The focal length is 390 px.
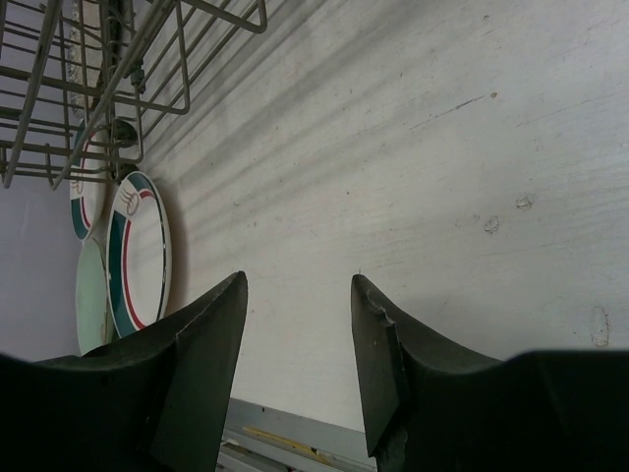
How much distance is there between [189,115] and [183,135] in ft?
0.070

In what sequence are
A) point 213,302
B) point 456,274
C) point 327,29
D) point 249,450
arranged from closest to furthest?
point 213,302 < point 456,274 < point 327,29 < point 249,450

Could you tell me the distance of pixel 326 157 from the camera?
23.5 centimetres

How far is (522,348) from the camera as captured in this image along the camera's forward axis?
15.1 centimetres

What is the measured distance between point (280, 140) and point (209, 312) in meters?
0.191

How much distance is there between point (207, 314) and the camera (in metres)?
0.100

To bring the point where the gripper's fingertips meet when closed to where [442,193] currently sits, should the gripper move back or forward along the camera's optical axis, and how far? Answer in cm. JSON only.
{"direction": "forward", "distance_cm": 2.8}

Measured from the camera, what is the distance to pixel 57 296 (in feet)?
2.326

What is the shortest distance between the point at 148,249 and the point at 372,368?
1.333ft

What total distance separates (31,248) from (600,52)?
33.10 inches

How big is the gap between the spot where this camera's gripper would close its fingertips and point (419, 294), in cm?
6.8

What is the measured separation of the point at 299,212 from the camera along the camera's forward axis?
254 millimetres

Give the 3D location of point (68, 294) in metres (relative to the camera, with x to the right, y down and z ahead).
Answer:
(-0.467, 0.099, 0.721)

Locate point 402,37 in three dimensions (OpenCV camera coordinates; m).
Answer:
(0.045, -0.104, 0.195)

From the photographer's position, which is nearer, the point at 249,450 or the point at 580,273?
the point at 580,273

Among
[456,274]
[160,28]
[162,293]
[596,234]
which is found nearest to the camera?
[596,234]

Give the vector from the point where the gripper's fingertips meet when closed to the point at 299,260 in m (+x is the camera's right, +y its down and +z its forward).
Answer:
(-0.004, -0.005, 0.104)

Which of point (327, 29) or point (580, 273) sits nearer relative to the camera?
point (580, 273)

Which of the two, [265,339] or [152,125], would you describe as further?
[152,125]

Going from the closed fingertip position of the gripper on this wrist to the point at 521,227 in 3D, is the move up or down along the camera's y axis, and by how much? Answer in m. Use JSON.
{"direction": "up", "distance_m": 0.022}

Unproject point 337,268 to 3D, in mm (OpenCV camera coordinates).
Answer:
(13, 16, 227)

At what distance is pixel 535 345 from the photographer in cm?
14.7

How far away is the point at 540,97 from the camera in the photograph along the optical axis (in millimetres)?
147

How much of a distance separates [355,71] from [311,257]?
113 millimetres

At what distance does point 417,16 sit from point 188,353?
0.622 ft

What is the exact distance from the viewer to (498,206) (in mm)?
158

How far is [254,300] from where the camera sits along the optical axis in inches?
11.50
